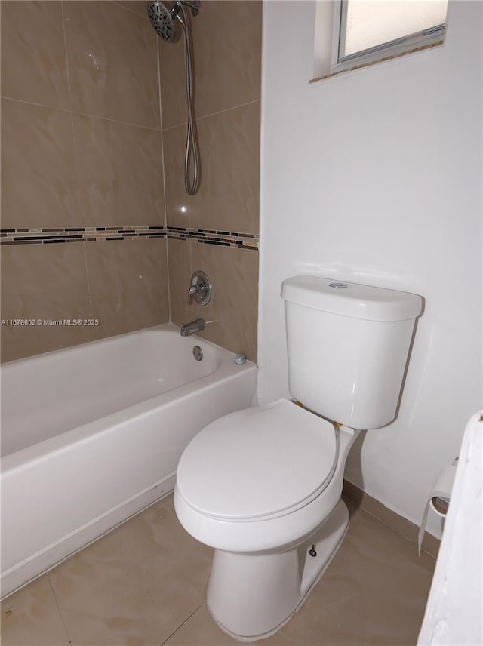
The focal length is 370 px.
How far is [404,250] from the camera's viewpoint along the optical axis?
106cm

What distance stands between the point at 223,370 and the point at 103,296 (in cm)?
73

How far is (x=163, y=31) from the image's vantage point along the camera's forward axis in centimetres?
150

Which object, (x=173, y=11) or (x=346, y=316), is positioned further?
(x=173, y=11)

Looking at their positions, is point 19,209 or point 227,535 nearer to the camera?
point 227,535

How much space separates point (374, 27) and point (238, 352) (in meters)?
1.26

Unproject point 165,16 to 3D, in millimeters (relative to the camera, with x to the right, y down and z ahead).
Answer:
(-295, -1192, 1441)

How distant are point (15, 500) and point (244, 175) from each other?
1315 millimetres

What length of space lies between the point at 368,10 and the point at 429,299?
0.92 metres

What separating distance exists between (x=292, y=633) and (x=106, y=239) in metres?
1.64

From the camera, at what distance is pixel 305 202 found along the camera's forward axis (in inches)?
50.4

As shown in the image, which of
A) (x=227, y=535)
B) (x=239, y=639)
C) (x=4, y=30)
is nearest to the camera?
(x=227, y=535)

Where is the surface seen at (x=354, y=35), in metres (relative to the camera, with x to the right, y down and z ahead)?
(0.37, -0.93, 1.20)

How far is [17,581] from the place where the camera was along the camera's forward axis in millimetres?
1099

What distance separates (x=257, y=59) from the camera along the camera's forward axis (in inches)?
51.8

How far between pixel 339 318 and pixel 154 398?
2.30 feet

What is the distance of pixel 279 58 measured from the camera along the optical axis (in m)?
1.25

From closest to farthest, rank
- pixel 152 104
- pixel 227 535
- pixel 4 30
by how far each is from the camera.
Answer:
pixel 227 535, pixel 4 30, pixel 152 104

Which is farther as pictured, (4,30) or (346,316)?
(4,30)

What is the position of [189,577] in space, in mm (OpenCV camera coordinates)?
(-163, 790, 1147)

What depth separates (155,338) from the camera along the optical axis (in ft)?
6.50

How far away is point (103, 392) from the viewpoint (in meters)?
1.84

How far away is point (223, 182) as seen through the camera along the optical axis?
61.1 inches
